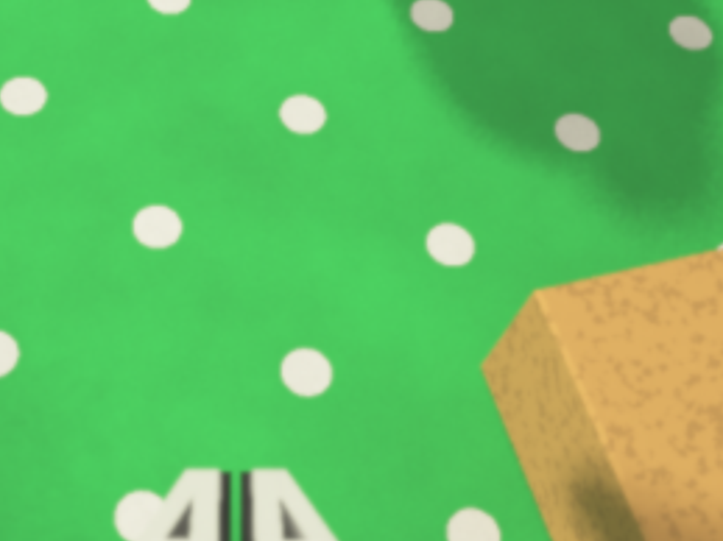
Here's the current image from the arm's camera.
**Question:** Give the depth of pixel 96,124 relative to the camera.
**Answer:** approx. 26.5 cm

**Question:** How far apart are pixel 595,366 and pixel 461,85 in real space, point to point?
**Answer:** approx. 9.3 cm

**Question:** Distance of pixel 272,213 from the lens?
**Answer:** approx. 26.3 cm

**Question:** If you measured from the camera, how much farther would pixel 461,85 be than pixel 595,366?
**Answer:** approx. 7.0 cm

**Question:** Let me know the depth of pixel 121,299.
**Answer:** approx. 24.6 cm

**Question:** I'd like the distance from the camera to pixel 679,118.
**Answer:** approx. 29.6 cm

